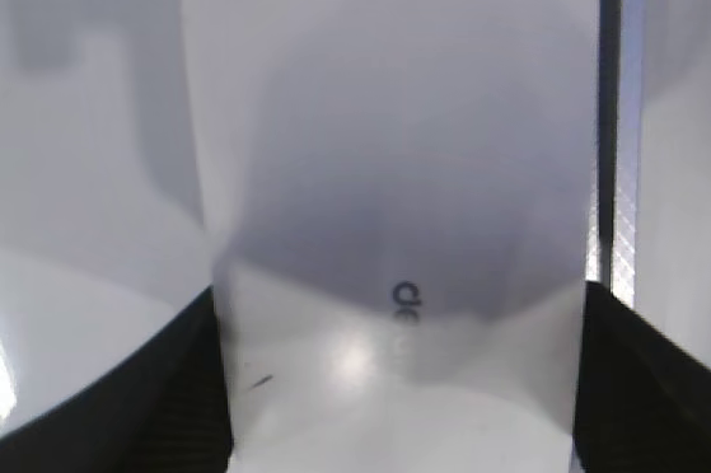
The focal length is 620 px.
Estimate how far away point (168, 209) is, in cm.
13.0
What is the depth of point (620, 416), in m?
0.09
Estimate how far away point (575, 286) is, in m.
0.10
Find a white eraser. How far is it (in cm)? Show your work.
Position in the image: (394, 159)
Opposite edges: (204, 209), (590, 209)
Span in pixels = 590 − 204 = 386 px
Physical span ≈ 6.0 cm
Distance = focal length × physical span / span in pixels = 620 × 6.0 / 386 = 9.6 cm
